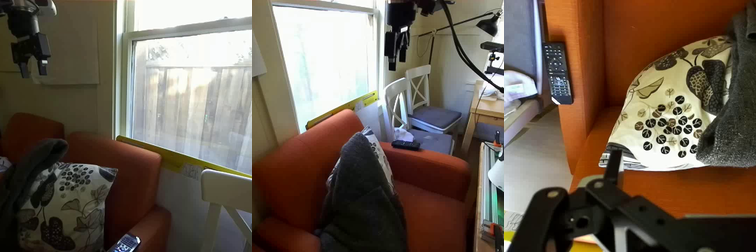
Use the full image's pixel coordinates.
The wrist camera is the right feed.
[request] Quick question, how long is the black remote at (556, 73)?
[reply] Approximately 15.9 cm.
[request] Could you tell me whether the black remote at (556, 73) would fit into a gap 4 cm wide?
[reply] no
